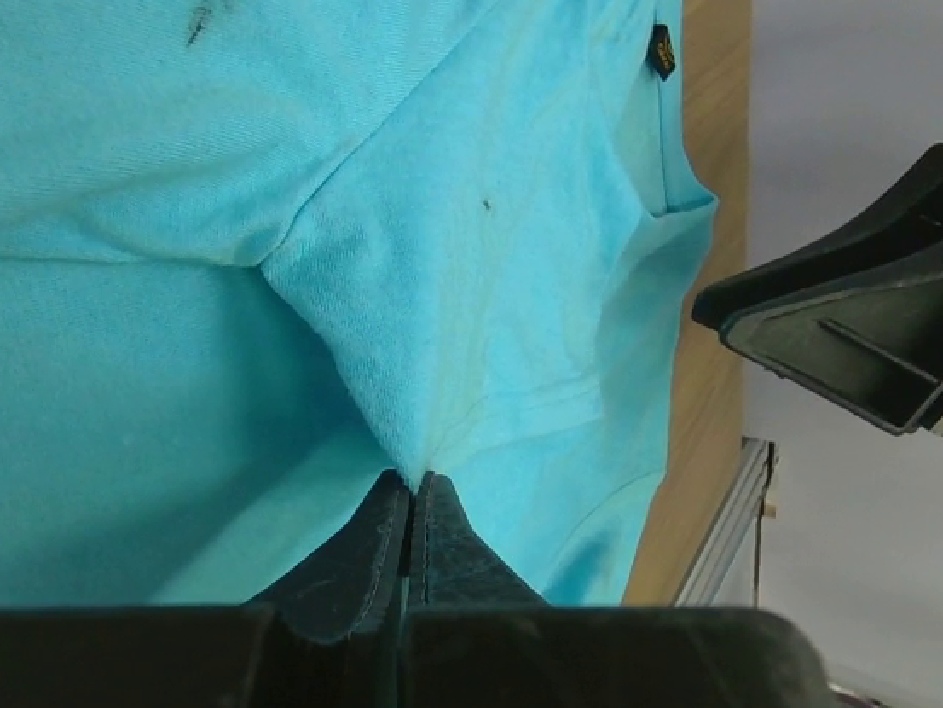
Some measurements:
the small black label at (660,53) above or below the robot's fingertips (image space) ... above
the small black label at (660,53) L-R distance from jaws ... 3.7 inches right
